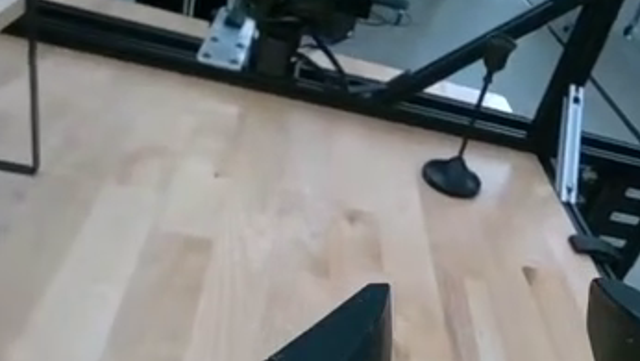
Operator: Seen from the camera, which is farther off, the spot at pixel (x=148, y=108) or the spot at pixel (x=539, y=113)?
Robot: spot at pixel (x=539, y=113)
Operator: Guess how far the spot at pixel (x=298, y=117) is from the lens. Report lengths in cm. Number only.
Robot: 70.6
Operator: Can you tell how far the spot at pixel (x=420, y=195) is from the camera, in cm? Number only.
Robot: 62.2
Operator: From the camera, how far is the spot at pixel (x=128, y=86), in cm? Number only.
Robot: 67.8
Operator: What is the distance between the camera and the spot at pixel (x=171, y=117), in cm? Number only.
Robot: 64.5
